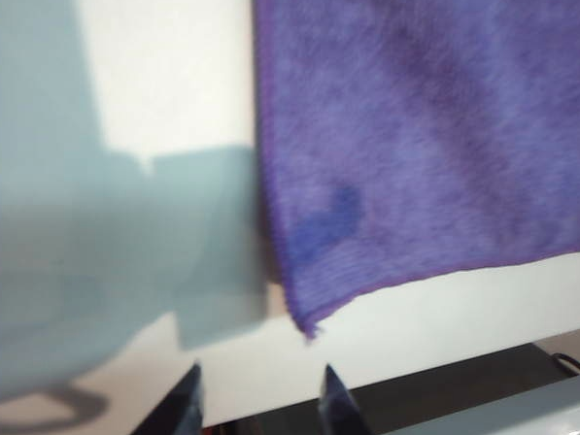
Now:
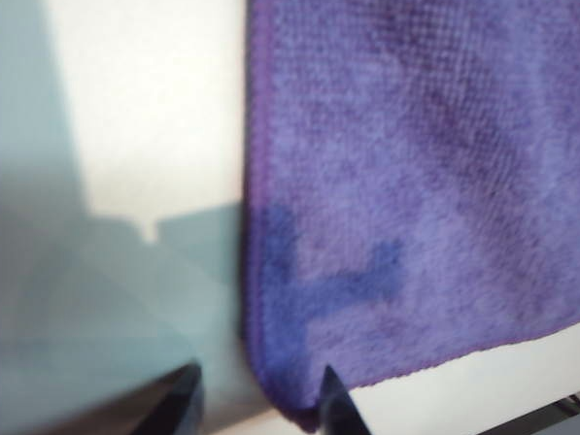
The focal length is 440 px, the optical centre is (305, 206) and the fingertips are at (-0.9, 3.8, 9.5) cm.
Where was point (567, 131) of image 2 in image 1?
[528, 71]
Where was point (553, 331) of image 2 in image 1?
[533, 259]
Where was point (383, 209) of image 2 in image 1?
[367, 126]
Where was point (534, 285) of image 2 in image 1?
[508, 208]
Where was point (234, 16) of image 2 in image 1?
out of view
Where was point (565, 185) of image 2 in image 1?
[529, 118]
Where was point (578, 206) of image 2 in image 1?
[546, 139]
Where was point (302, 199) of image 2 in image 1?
[299, 113]
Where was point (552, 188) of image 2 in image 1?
[513, 117]
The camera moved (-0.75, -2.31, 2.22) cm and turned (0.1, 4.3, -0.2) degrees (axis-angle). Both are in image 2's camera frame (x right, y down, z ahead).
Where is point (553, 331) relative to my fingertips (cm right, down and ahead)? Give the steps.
Same point in image 1: (533, 259)
Lens distortion: small
Without the rotation = (533, 259) rotated by (-0.1, -4.3, 0.2) degrees = (492, 259)
Disparity in y = 259 - 331 = -72 px
Pixels from centre = 259 - 206 = 53 px
Depth = (focal length × move down - pixels from centre × move ahead) / disparity = (440 × (-2.31) - 53 × 2.22) / (-72) = (-1016.4 - 117.66) / (-72) = -1134.06 / (-72) = 15.8 cm
Right of the camera = (x - centre x) × depth / focal length = (553 - 305) × 15.8 / 440 = 8.9 cm
Down from the camera = (y - centre y) × depth / focal length = (331 - 206) × 15.8 / 440 = 4.5 cm
From the fingertips = (right, down, depth) - fingertips = (8.9, 4.5, 15.8) - (-0.9, 3.8, 9.5) = (9.8, 0.7, 6.3) cm
Is that point where the fingertips would close? no
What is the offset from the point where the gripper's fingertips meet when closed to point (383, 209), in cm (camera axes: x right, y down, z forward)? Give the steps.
Same point in image 1: (367, 126)
Lens distortion: small
Without the rotation = (367, 126) rotated by (-0.1, -4.3, 0.2) degrees = (334, 128)
Disparity in y = 128 - 209 = -81 px
Pixels from centre = 128 - 206 = -78 px
Depth = (focal length × move down - pixels from centre × move ahead) / disparity = (440 × (-2.31) - (-78) × 2.22) / (-81) = (-1016.4 - (-173.16)) / (-81) = -843.24 / (-81) = 10.4 cm
Right of the camera = (x - centre x) × depth / focal length = (383 - 305) × 10.4 / 440 = 1.8 cm
Down from the camera = (y - centre y) × depth / focal length = (209 - 206) × 10.4 / 440 = 0.1 cm
From the fingertips = (right, down, depth) - fingertips = (1.8, 0.1, 10.4) - (-0.9, 3.8, 9.5) = (2.7, -3.7, 0.9) cm
Is that point where the fingertips would close? no
